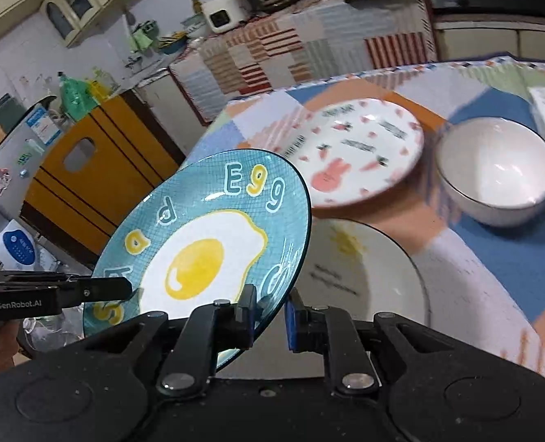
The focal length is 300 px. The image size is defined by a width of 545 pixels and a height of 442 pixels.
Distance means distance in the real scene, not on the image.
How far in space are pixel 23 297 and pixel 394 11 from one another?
50.58 inches

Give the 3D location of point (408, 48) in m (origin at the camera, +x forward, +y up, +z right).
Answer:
(0.989, 0.690, 0.545)

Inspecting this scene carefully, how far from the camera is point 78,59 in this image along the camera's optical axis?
1.820 metres

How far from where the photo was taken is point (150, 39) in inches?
67.81

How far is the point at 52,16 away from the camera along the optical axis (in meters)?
1.463

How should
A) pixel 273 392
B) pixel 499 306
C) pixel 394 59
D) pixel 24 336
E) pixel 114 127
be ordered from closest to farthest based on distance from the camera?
pixel 273 392 → pixel 499 306 → pixel 114 127 → pixel 394 59 → pixel 24 336

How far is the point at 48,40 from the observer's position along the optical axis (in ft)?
5.133

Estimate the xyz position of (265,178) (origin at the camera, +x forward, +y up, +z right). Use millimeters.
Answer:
(204, 28, -5)

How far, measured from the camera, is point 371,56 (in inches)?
42.92

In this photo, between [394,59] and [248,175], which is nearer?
[248,175]

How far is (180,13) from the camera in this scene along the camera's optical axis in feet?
5.191

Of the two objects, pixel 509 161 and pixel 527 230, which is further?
pixel 509 161

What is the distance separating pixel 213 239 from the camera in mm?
215

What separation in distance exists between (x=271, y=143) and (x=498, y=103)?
36.3 centimetres

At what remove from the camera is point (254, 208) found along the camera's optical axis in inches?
8.07

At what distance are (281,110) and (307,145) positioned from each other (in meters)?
0.167

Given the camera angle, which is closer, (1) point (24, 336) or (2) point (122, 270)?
(2) point (122, 270)

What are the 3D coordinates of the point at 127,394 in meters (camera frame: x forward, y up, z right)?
(0.047, -0.034, -0.028)

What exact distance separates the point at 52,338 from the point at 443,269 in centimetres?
166.8

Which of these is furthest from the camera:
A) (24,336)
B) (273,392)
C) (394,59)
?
(24,336)

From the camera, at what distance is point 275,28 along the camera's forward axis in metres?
1.131

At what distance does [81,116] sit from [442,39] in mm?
2391

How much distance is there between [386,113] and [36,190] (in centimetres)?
68.0
